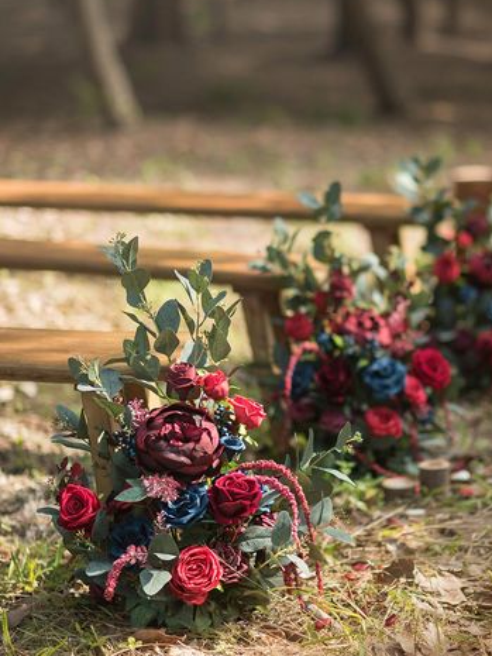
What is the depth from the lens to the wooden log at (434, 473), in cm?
375.4
